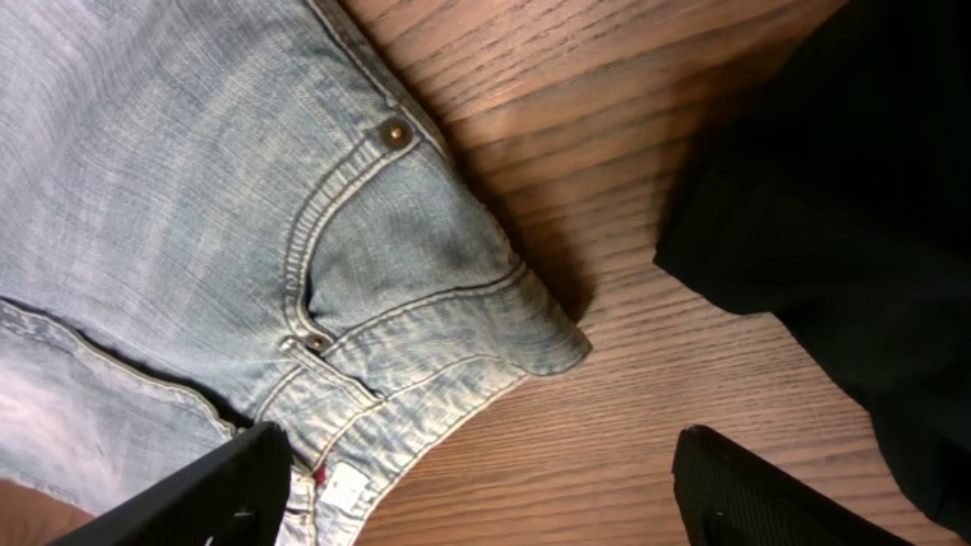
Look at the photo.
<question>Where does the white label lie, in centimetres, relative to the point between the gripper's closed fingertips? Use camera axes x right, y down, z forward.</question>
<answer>[-7.0, 7.3, 15.8]</answer>
